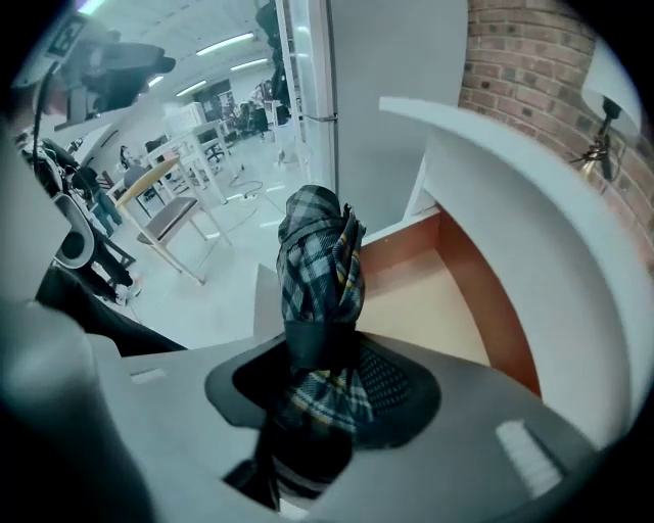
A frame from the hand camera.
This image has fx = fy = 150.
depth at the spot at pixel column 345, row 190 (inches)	22.0
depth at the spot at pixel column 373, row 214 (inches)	26.6
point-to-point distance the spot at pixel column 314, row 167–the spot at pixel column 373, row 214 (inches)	13.6
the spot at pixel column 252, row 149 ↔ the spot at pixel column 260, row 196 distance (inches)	79.3
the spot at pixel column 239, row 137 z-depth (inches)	128.4
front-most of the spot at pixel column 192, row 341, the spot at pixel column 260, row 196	spot at pixel column 192, row 341
